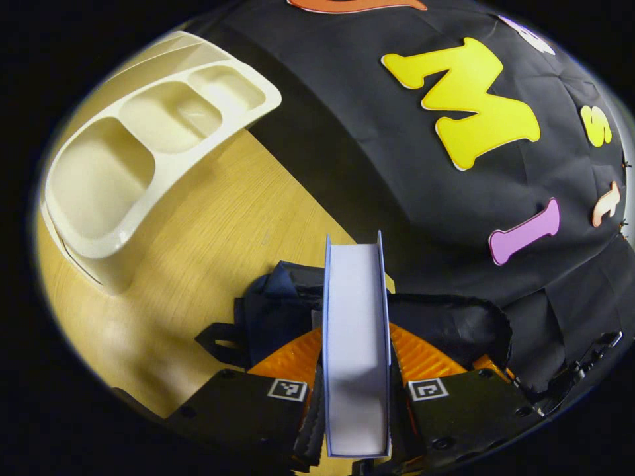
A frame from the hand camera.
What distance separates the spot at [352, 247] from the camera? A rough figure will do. In camera coordinates, the spot at [352, 247] has a depth of 14 cm.
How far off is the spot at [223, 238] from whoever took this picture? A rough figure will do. Judging by eye, the spot at [223, 238] is 28 cm from the camera.
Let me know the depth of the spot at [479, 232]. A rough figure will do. Measured from the camera, the spot at [479, 232] is 42 cm away.
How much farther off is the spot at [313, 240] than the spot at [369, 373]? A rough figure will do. How much farther the spot at [313, 240] is than the spot at [369, 373] from the camera: 36 cm.
